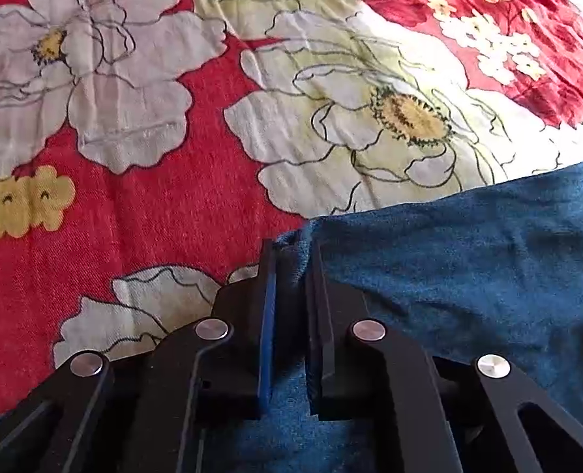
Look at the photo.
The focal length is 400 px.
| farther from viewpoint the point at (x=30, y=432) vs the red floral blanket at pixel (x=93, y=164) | the red floral blanket at pixel (x=93, y=164) |
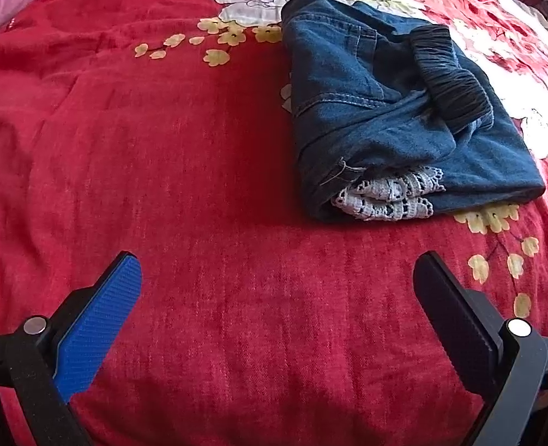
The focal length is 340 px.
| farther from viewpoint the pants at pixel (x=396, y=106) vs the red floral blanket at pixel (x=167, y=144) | the red floral blanket |
